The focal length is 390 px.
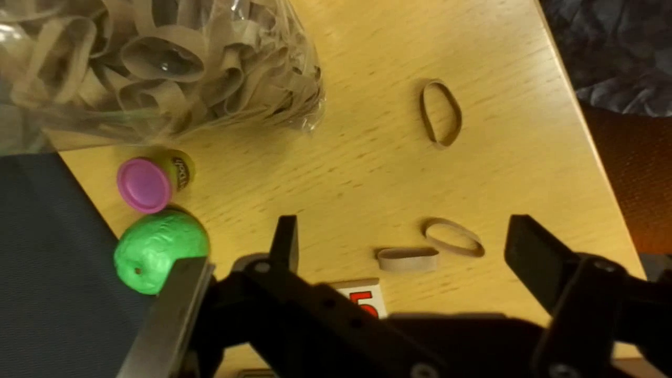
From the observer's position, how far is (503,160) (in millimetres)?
310

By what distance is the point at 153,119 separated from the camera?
0.617ft

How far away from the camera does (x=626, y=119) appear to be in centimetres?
35.1

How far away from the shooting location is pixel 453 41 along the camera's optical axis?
292 mm

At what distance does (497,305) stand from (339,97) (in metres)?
0.23

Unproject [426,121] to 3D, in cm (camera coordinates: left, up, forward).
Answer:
(-7.3, 5.5, 31.0)

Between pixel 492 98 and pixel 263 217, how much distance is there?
229mm

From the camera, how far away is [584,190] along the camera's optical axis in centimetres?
30.3

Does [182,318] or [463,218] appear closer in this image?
[182,318]

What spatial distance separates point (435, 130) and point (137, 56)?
0.741ft

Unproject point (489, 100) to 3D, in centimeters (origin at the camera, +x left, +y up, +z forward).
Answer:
(-12.0, 6.9, 29.9)

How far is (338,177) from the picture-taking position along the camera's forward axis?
34.7cm

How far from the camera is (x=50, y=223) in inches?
16.36

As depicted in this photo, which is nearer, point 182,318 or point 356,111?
point 182,318

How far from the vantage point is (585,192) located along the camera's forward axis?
0.993 feet

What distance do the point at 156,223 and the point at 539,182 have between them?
33.0 centimetres

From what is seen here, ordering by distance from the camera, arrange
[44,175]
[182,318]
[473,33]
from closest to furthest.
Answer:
[182,318], [473,33], [44,175]
